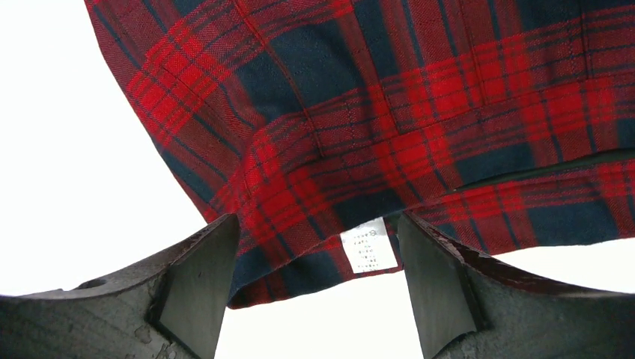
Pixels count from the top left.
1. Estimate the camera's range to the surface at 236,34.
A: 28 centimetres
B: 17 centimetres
B
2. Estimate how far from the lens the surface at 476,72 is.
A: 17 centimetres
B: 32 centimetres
A
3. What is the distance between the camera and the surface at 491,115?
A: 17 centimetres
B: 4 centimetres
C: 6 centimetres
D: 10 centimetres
A
